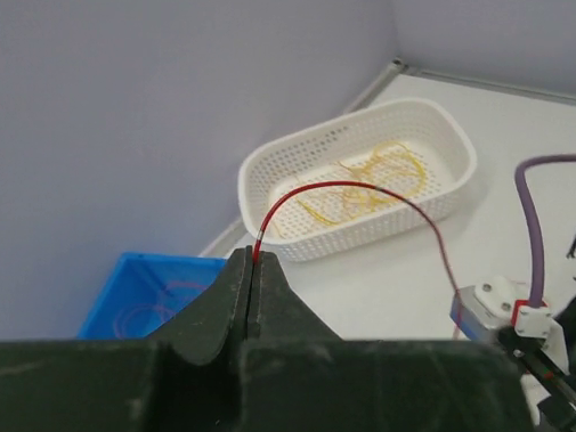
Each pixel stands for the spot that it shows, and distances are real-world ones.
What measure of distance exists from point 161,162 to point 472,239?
0.47 meters

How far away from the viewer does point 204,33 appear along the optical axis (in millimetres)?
642

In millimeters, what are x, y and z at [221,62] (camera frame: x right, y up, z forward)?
(-103, 238, 681)

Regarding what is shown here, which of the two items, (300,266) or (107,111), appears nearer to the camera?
(107,111)

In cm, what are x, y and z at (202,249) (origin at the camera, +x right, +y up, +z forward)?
(-15.3, -5.9, 79.4)

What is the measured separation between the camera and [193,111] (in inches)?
26.64

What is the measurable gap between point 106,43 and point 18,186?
0.680ft

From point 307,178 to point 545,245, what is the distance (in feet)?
1.29

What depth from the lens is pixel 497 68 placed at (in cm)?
88.4

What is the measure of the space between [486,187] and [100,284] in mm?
614

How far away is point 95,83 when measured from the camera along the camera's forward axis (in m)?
0.55

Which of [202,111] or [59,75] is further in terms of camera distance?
[202,111]

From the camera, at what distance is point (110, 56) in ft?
1.82

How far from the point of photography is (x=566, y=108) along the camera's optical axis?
767 millimetres

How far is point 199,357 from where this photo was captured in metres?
0.06

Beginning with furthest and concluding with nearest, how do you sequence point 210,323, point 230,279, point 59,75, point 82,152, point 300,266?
point 300,266 → point 82,152 → point 59,75 → point 230,279 → point 210,323

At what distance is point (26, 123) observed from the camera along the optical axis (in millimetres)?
512

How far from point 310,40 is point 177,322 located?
0.80m

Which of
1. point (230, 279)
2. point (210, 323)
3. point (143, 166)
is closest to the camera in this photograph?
point (210, 323)

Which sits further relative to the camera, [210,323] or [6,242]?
[6,242]

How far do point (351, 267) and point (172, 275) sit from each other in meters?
0.27

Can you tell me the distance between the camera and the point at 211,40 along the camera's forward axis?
25.82 inches

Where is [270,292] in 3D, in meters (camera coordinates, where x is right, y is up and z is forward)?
(-0.004, -0.017, 0.102)
